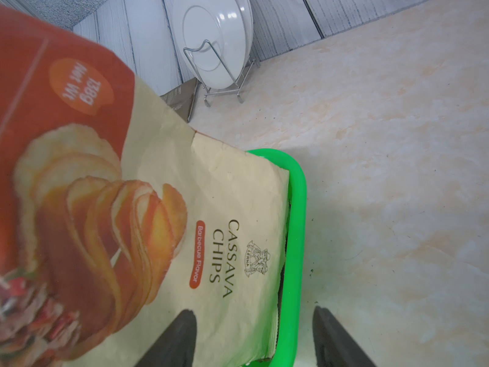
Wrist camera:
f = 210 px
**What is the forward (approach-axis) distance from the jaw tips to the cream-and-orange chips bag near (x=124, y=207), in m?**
0.043 meters.

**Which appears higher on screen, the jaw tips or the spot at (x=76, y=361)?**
The jaw tips.

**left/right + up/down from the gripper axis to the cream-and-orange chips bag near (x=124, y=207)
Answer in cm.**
Left 7.8 centimeters; up 2.8 centimeters.

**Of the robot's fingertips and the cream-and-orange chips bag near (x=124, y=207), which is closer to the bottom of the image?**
The robot's fingertips.

